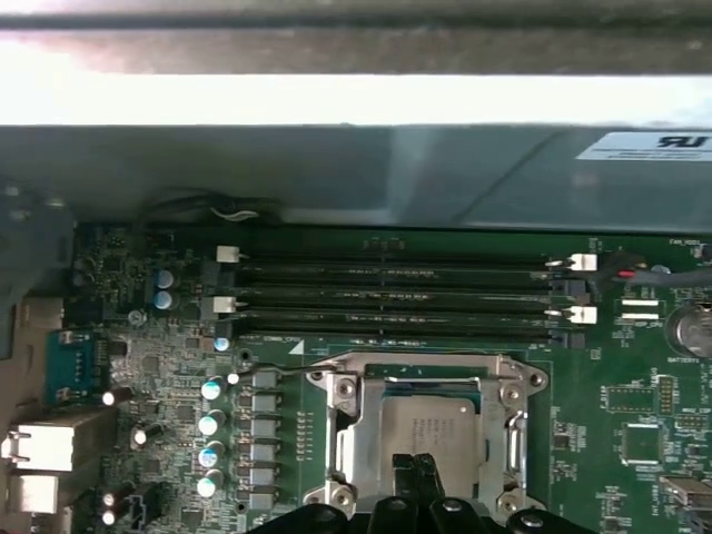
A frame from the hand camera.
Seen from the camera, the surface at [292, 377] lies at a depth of 193 mm.
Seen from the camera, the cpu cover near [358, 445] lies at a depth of 182 mm.
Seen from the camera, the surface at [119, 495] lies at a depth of 185 mm.
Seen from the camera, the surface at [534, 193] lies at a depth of 126 mm.
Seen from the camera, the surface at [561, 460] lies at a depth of 187 mm.
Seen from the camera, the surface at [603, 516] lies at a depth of 185 mm.
